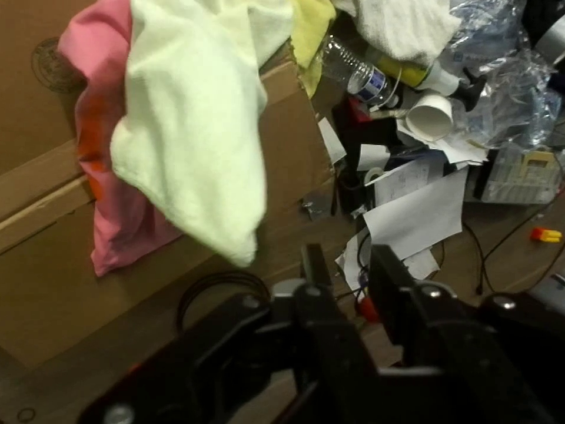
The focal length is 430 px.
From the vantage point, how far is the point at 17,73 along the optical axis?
39.6 centimetres

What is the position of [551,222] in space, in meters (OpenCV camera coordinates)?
(0.841, 0.034, 1.375)

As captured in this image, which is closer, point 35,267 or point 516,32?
point 35,267

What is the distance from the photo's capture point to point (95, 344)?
84.8 centimetres

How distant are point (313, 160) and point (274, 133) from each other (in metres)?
0.07

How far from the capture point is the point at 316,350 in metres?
0.09

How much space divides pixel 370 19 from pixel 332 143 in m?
0.24

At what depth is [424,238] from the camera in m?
1.12

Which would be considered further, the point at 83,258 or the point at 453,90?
the point at 453,90

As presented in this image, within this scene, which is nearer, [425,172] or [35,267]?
[35,267]

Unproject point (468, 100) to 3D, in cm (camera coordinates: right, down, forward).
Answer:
(38.3, -22.9, 90.5)

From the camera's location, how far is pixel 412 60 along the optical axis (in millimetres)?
812

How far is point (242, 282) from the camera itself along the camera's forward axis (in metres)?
0.95

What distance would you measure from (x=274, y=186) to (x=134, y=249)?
19.3cm

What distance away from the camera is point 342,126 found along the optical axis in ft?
2.94

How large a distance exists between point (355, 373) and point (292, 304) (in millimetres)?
43

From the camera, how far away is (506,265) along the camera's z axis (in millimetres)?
1362

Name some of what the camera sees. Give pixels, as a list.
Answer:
- towel [198, 118]
